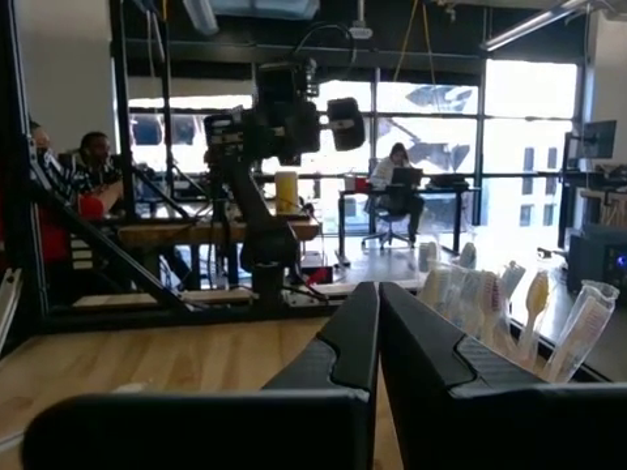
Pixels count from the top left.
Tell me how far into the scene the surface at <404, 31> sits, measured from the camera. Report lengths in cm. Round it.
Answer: Approximately 423 cm
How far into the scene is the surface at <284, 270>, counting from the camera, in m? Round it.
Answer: Approximately 0.74 m
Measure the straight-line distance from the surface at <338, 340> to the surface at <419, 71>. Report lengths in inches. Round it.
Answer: Approximately 186 in
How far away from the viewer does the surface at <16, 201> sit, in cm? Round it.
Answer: Approximately 64 cm
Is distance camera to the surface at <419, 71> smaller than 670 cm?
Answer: Yep
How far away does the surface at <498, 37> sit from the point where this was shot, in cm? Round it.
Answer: Approximately 411 cm
